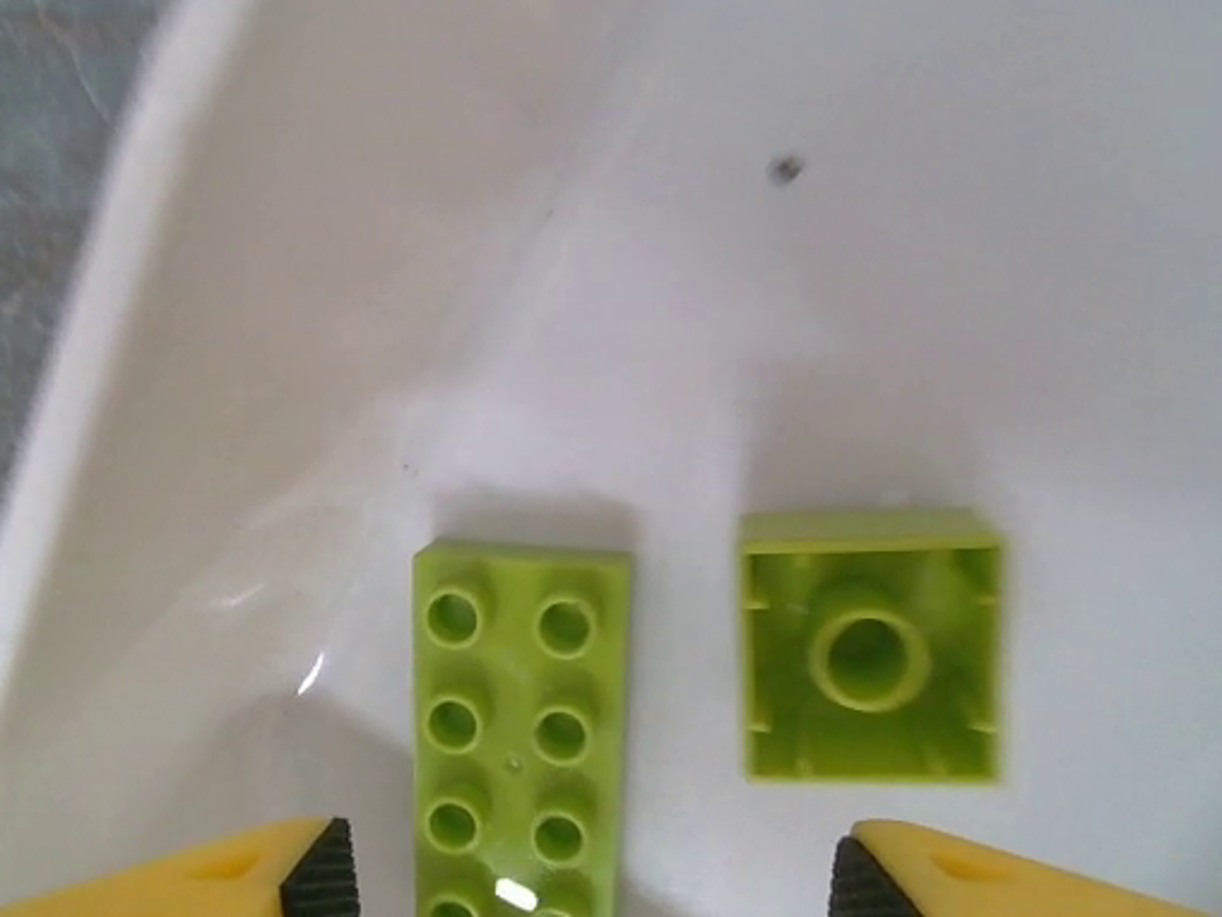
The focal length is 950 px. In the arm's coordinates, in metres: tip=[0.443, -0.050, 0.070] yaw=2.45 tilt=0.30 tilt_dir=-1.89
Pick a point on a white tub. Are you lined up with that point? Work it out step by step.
White tub: pixel (451, 258)
Where the gripper would land: (627, 706)
Gap right in the picture ≈ -0.025 m
Gap up in the picture ≈ 0.063 m
Picture right, in the arm's axes = (cos(yaw), sin(yaw)) = (cos(2.45), sin(2.45)) = (-0.770, 0.638)
Picture up, in the arm's axes = (-sin(yaw), cos(yaw)) = (-0.638, -0.770)
Move = gap right * picture right + gap up * picture up = -0.025 * (-0.770, 0.638) + 0.063 * (-0.638, -0.770) = (-0.021, -0.064) m
Goal = tip + move = (0.443, -0.050) + (-0.021, -0.064) = (0.422, -0.114) m
Distance to move = sqrt((-0.021)^2 + (-0.064)^2) = 0.067 m
Lined up (within 0.02 m)? 0.067 >= 0.02, so no
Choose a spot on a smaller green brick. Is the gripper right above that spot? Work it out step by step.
Smaller green brick: pixel (867, 602)
Where the gripper would land: (627, 706)
Gap right in the picture ≈ 0.031 m
Gap up in the picture ≈ 0.019 m
Picture right, in the arm's axes = (cos(yaw), sin(yaw)) = (cos(2.45), sin(2.45)) = (-0.770, 0.638)
Picture up, in the arm's axes = (-sin(yaw), cos(yaw)) = (-0.638, -0.770)
Move = gap right * picture right + gap up * picture up = 0.031 * (-0.770, 0.638) + 0.019 * (-0.638, -0.770) = (-0.036, 0.005) m
Goal = tip + move = (0.443, -0.050) + (-0.036, 0.005) = (0.407, -0.045) m
Distance to move = sqrt((-0.036)^2 + 0.005^2) = 0.036 m
Lined up (within 0.02 m)? 0.036 >= 0.02, so no
